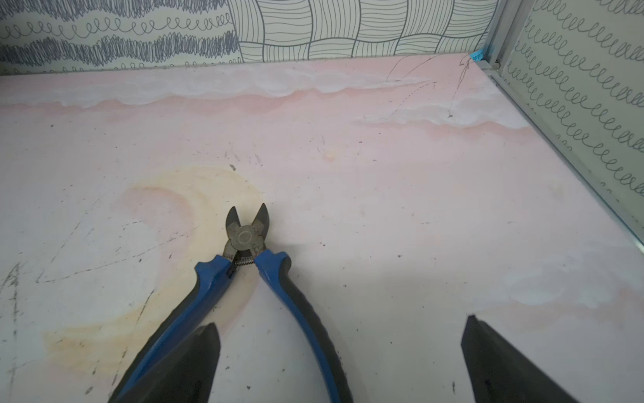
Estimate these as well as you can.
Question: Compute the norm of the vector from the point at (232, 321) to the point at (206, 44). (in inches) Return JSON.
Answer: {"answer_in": 14.7}

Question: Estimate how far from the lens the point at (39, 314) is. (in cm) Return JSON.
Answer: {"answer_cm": 17.5}

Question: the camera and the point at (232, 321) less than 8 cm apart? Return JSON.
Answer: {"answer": false}

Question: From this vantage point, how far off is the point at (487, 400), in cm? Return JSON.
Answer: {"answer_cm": 8.4}

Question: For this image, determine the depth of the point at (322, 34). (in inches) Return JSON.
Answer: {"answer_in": 14.9}

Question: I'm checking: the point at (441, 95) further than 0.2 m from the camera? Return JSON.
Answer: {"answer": true}

